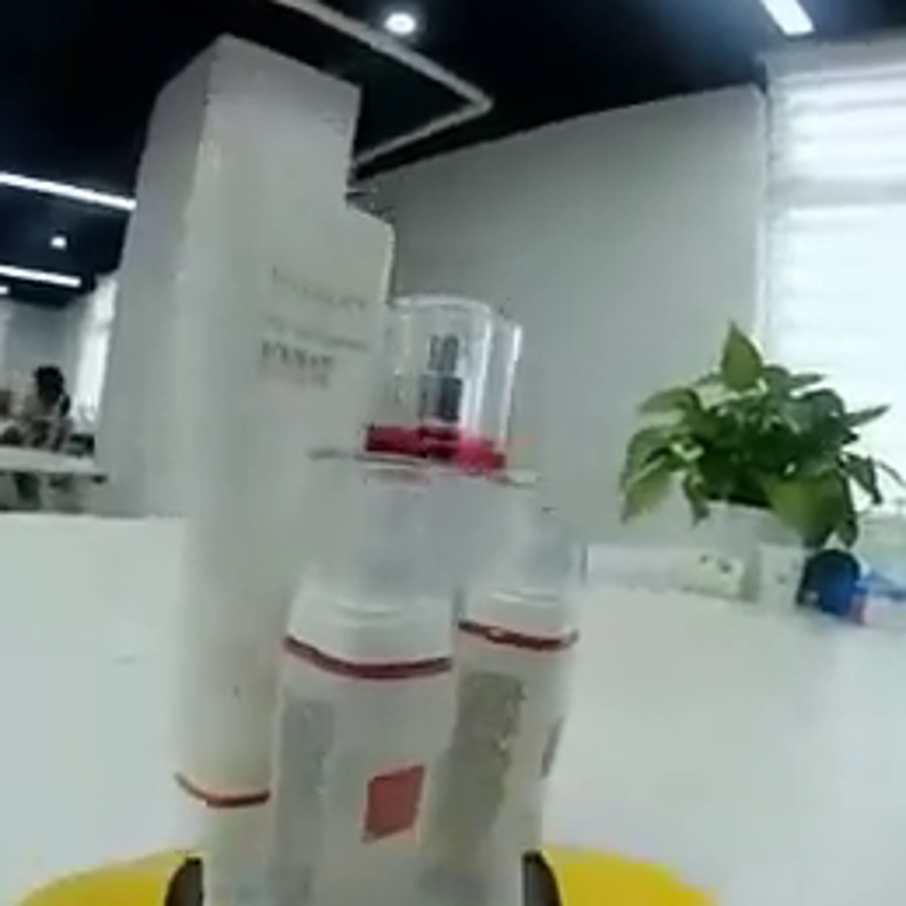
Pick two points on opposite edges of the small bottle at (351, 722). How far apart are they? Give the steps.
True span ≈ 3.4 cm
Edges: (277, 716), (447, 730)
Span in the image = √((447 − 277)² + (730 − 716)²) = 171 px
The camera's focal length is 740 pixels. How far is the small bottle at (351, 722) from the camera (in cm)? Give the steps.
Depth = focal length × true span / span in the image = 740 × 3.4 / 171 = 14.7 cm
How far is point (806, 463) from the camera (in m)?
0.84
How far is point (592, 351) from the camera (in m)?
2.58
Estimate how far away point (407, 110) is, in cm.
301.5
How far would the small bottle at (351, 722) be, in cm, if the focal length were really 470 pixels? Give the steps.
Depth = focal length × true span / span in the image = 470 × 3.4 / 171 = 9.3 cm
